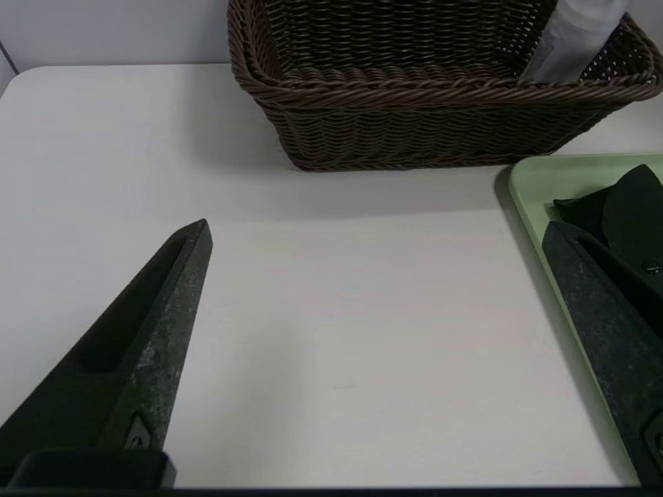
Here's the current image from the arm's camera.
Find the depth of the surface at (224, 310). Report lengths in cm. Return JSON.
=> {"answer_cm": 28.8}
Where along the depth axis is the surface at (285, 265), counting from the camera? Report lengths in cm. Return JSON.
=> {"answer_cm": 31.0}
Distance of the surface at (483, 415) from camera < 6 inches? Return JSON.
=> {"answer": false}
